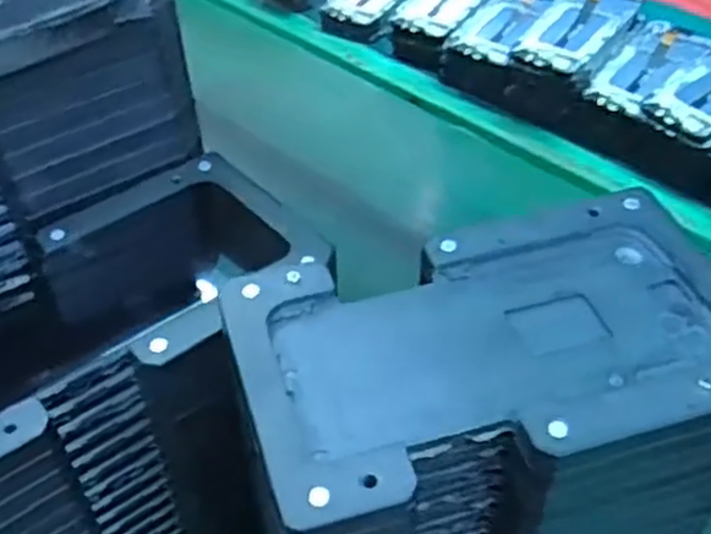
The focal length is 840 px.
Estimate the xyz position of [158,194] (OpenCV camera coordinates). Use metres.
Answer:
(-0.099, -0.037, 0.422)

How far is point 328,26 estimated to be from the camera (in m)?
1.025

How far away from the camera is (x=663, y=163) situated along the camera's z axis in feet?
2.685

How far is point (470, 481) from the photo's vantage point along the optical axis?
30.8cm

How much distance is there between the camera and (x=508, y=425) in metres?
0.284

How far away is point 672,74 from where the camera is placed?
32.83 inches

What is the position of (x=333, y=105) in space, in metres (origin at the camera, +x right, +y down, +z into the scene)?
(-0.024, -0.175, 0.920)

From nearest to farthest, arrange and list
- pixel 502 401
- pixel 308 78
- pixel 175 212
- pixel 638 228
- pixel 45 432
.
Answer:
pixel 502 401
pixel 45 432
pixel 638 228
pixel 175 212
pixel 308 78

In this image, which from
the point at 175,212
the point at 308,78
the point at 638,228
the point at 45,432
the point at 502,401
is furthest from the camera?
the point at 308,78

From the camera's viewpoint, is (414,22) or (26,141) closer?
(26,141)

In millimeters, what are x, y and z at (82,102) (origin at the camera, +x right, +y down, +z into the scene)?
(-126, -76, 387)

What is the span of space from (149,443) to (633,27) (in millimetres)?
719

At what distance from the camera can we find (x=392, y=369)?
0.298m

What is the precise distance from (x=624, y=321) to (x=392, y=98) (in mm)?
637

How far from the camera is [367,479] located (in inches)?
10.29

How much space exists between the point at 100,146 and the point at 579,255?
23.1 centimetres

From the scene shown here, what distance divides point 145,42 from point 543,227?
0.200 m

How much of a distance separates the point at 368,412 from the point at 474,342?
47 mm

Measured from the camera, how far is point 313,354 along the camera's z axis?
30.5 centimetres

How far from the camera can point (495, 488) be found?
12.35 inches

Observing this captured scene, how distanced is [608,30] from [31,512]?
2.382 ft

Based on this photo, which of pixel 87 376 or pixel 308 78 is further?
pixel 308 78

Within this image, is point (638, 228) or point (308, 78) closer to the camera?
point (638, 228)
